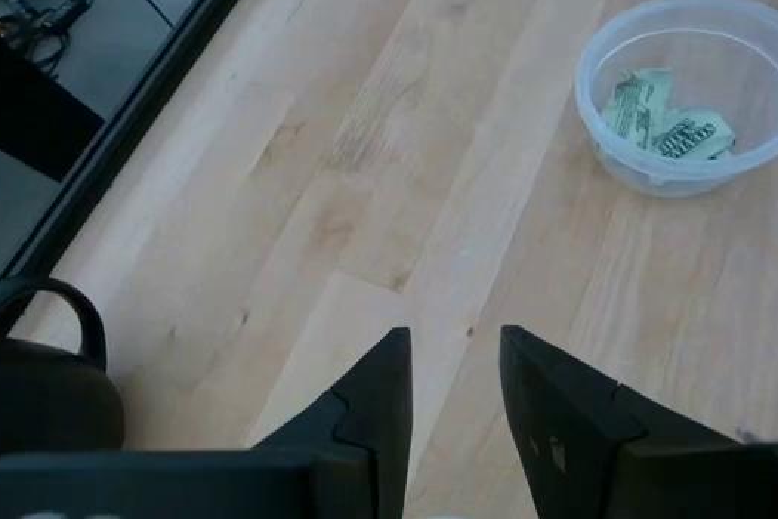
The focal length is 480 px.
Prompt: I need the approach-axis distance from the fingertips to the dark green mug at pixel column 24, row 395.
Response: 9 cm

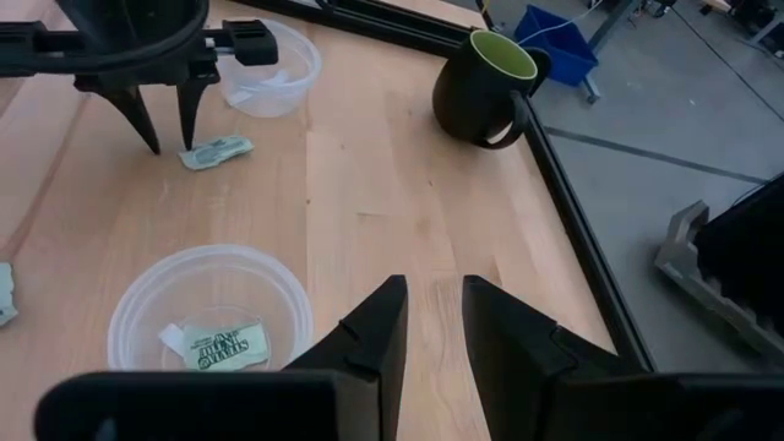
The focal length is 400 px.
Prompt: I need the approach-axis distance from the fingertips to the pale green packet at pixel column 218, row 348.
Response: 12 cm

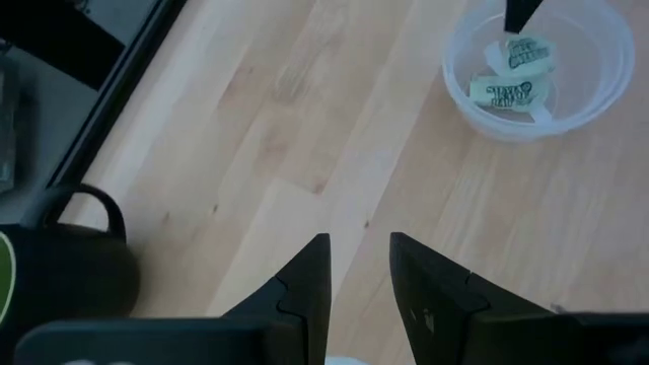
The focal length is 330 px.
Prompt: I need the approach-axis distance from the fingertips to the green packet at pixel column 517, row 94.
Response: 16 cm

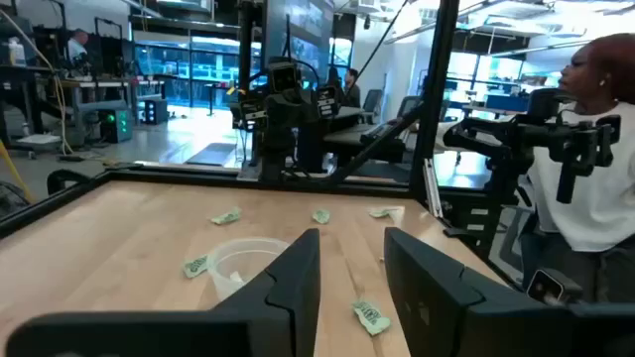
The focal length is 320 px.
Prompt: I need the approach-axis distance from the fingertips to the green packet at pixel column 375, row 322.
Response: 18 cm

